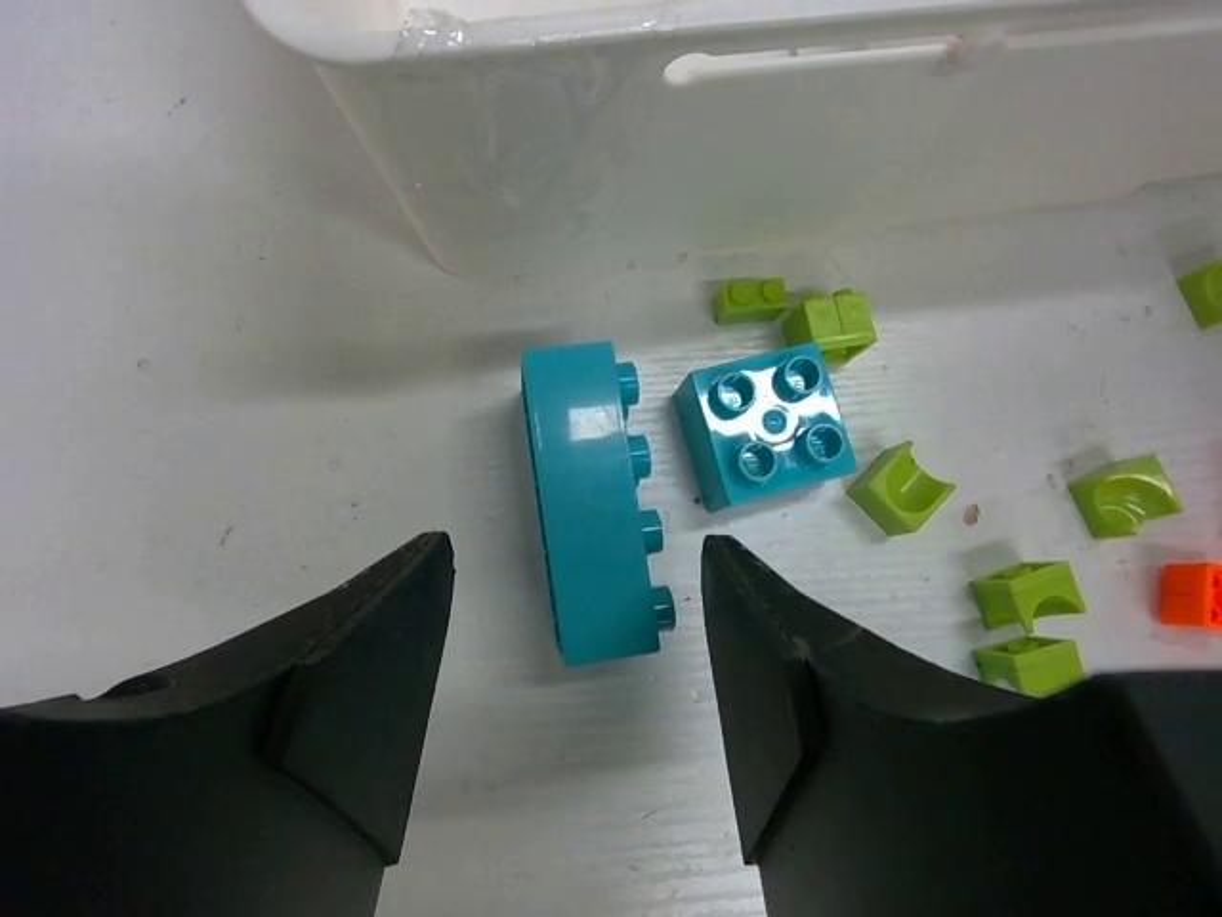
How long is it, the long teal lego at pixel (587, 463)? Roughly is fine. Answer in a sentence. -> The estimated length of the long teal lego at pixel (587, 463) is 6 cm.
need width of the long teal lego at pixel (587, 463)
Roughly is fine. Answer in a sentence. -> The width across the long teal lego at pixel (587, 463) works out to 2 cm.
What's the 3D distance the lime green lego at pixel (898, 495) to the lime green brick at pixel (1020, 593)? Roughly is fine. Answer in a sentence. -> Measured in 3D, the distance from the lime green lego at pixel (898, 495) to the lime green brick at pixel (1020, 593) is 3 cm.
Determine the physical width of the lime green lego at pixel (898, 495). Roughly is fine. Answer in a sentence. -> The true width of the lime green lego at pixel (898, 495) is 2 cm.
